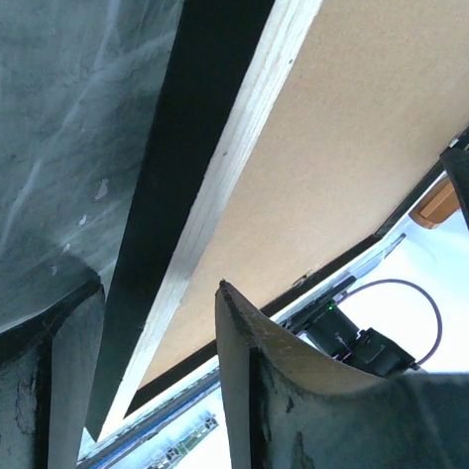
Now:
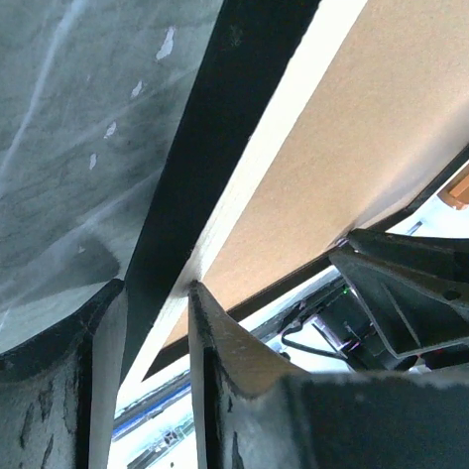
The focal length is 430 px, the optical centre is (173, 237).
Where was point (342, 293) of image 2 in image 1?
[328, 310]
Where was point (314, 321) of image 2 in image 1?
[304, 337]
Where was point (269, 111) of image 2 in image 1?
[186, 233]
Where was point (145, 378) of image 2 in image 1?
[126, 415]
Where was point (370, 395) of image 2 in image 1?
on the gripper
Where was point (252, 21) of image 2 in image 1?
[165, 172]
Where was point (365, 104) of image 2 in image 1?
[291, 186]
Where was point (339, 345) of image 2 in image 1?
hidden
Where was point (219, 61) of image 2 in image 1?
[147, 194]
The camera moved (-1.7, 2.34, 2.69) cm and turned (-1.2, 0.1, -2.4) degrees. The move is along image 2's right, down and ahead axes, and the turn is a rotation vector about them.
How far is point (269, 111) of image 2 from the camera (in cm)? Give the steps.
Match in image 1: (186, 233)
Lens distortion: small
Corrected for the turn = (186, 233) rotated by (1.2, -0.1, 2.4) degrees = (186, 225)
Parallax in y = 225 - 111 = 114 px
Pixels from centre = 225 - 237 = -12 px
Depth = (focal length * move down - pixels from centre * move ahead) / parallax = (430 * 2.34 - (-12) * 2.69) / 114 = (1006.2 - (-32.28)) / 114 = 1038.48 / 114 = 9.1 cm
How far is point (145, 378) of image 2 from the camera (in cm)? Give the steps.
Match in image 1: (126, 415)
Lens distortion: small
Corrected for the turn = (126, 415) rotated by (1.2, -0.1, 2.4) degrees = (118, 402)
Parallax in x = 118 - 145 = -27 px
Pixels from centre = 118 - 173 = -55 px
Depth = (focal length * move right - pixels from centre * move ahead) / parallax = (430 * (-1.7) - (-55) * 2.69) / (-27) = (-731 - (-147.95)) / (-27) = -583.05 / (-27) = 21.6 cm
